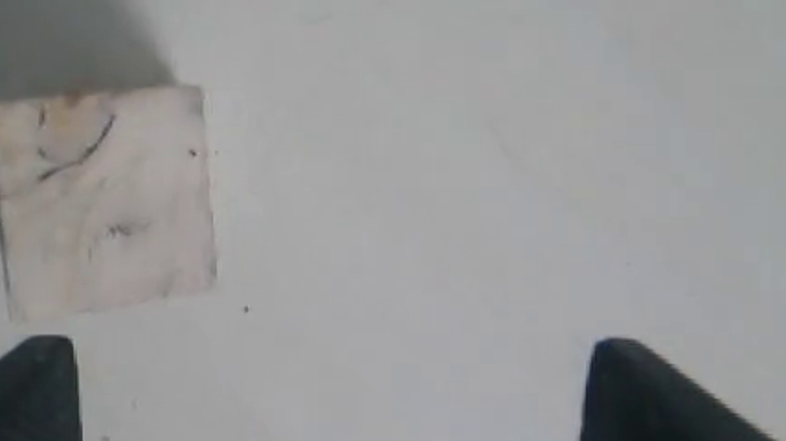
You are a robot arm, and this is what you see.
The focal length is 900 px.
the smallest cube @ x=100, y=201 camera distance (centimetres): 17
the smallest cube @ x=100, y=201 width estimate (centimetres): 4
